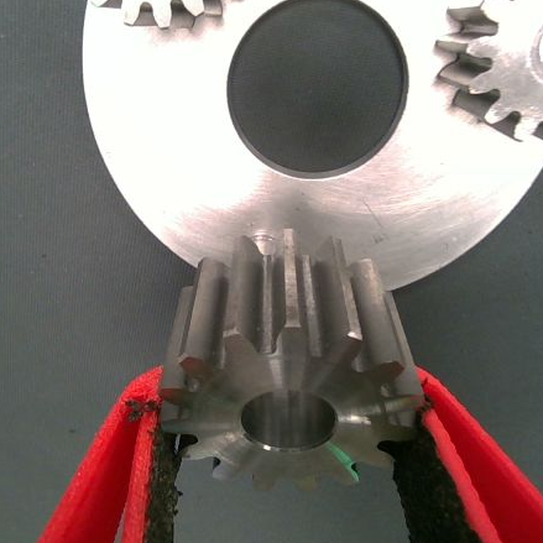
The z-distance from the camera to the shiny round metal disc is 14.7 centimetres.
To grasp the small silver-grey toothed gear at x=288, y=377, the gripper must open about 4.2 centimetres.
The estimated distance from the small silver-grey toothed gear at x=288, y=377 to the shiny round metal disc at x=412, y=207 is 9.3 centimetres.
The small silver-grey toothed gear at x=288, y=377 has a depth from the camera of 7.5 centimetres.
